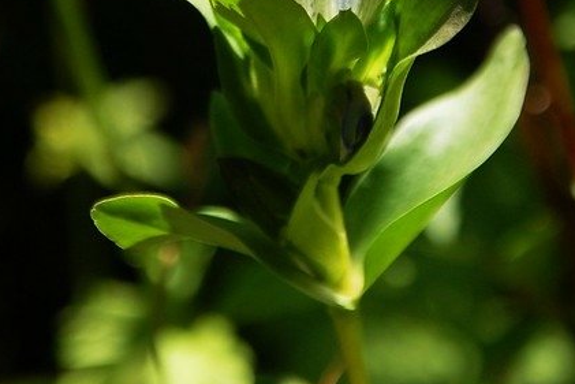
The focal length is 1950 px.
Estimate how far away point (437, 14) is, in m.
0.32
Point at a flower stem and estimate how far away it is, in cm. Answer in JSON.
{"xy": [353, 354], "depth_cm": 37.1}
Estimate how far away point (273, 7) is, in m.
0.32
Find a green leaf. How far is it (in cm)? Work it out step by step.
Pixel: (433, 156)
Endpoints: (354, 257), (523, 41)
Span in pixels = sqrt((523 - 354)^2 + (257 - 41)^2) = 274 px
Actual span ≈ 5.1 cm
Depth = focal length * actual span / span in pixels = 1950 * 5.1 / 274 = 36.3 cm
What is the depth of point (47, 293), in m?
0.53
